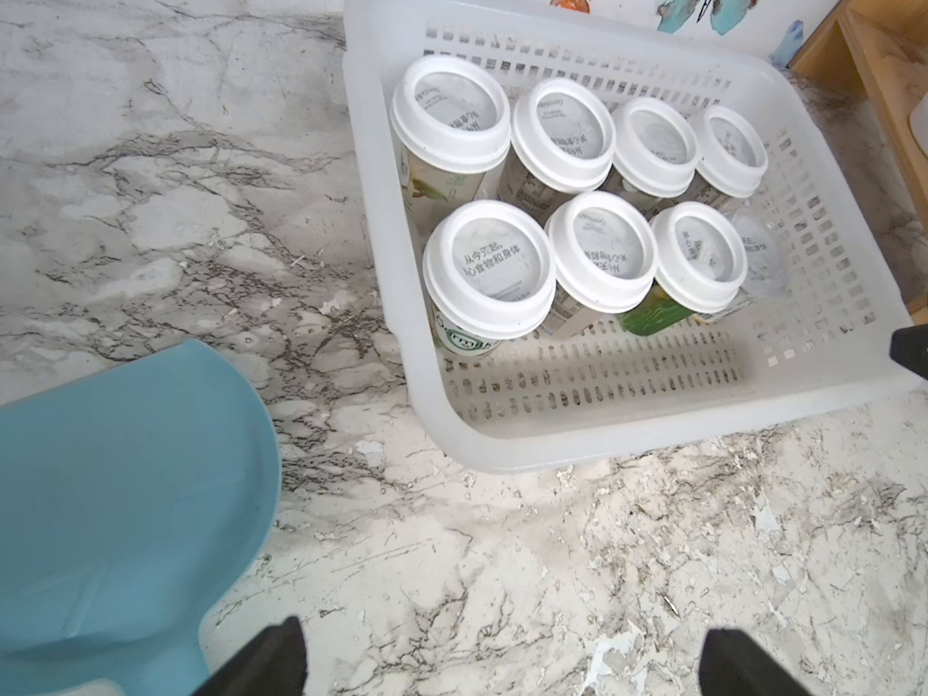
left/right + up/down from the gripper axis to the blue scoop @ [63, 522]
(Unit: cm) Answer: 19.7 centimeters to the left / 6.4 centimeters down
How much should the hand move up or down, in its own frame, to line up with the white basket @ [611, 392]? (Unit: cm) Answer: 7.8 centimeters down
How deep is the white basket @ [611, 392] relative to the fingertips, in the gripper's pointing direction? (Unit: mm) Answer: 244 millimeters
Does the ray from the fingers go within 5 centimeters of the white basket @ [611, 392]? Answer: No
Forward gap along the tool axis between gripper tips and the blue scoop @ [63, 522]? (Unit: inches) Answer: 4.1 inches
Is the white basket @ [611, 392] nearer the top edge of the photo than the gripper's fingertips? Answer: Yes
